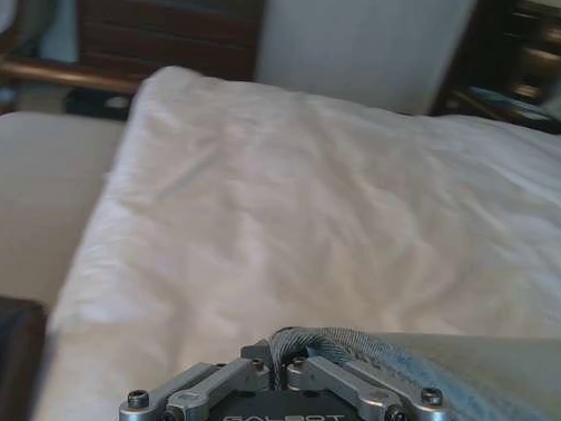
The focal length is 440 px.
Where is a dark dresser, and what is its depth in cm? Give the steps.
Pixel: (141, 26)
Endpoints: (78, 29), (259, 29)
Span in the image = 259 - 78 = 181 px
True span: about 111.4 cm
Distance from the camera = focal length * true span / span in the image = 440 * 111.4 / 181 = 270.8 cm
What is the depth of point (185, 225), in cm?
70.7
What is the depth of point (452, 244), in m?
0.830
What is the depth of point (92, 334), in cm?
49.3
